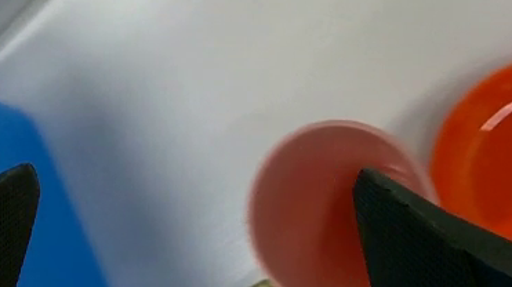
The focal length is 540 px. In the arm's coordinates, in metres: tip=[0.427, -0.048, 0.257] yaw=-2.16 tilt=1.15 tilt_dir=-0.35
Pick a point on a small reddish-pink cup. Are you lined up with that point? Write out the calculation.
Small reddish-pink cup: pixel (321, 217)
Where the gripper would land, going straight down: (380, 209)
Error right in the picture ~ -0.025 m
Error up in the picture ~ -0.006 m
Picture right, in the arm's axes = (cos(yaw), sin(yaw)) = (cos(-2.16), sin(-2.16)) = (-0.556, -0.831)
Picture up, in the arm's axes = (-sin(yaw), cos(yaw)) = (0.831, -0.556)
Move = error right * picture right + error up * picture up = -0.025 * (-0.556, -0.831) + (-0.006) * (0.831, -0.556) = (0.009, 0.024) m
Target = tip + move = (0.427, -0.048) + (0.009, 0.024) = (0.436, -0.024) m
Distance to move = sqrt(0.009**2 + 0.024**2) = 0.026 m
Lined up (within 0.02 m)? 0.026 >= 0.02, so no
